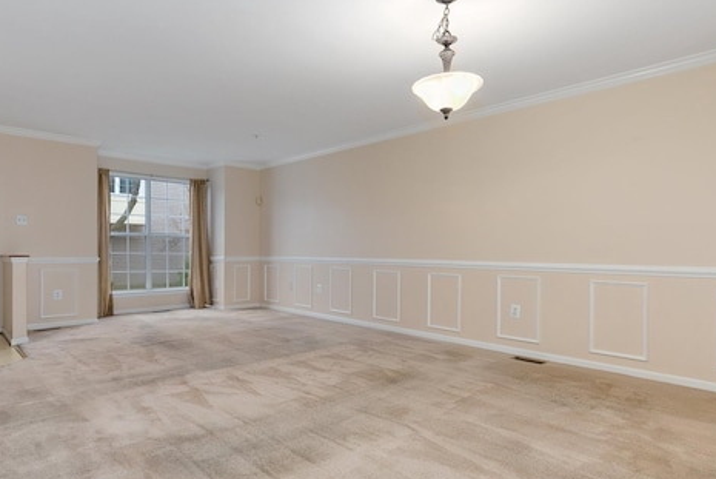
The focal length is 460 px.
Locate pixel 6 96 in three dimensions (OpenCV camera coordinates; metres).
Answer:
(-3.35, -1.37, 4.07)

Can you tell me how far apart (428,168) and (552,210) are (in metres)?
1.49

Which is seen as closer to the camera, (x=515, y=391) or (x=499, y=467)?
(x=499, y=467)

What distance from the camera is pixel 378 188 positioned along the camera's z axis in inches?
235

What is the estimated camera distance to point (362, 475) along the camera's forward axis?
2.12m

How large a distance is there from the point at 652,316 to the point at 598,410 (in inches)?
49.1

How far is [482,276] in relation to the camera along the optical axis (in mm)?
4928

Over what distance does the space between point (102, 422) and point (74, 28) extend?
252 centimetres

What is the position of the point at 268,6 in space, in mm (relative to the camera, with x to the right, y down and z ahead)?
(-546, -1397, 2722)

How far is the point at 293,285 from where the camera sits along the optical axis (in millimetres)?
7230

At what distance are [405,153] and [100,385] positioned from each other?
13.4ft

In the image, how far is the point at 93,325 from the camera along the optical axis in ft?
18.6

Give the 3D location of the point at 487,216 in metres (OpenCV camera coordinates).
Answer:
(1.33, -0.24, 4.92)

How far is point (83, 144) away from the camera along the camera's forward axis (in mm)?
5796

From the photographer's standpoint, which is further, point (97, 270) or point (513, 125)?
point (97, 270)

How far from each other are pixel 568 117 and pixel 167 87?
367 cm

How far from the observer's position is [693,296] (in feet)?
12.3

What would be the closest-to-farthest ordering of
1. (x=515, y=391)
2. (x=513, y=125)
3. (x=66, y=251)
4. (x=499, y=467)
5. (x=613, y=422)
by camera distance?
1. (x=499, y=467)
2. (x=613, y=422)
3. (x=515, y=391)
4. (x=513, y=125)
5. (x=66, y=251)

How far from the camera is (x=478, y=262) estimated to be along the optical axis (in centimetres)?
496

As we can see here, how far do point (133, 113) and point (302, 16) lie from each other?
9.19ft

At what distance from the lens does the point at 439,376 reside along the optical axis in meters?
3.77

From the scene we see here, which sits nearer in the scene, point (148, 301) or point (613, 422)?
point (613, 422)

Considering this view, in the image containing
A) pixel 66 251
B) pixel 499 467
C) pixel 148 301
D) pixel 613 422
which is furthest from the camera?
pixel 148 301
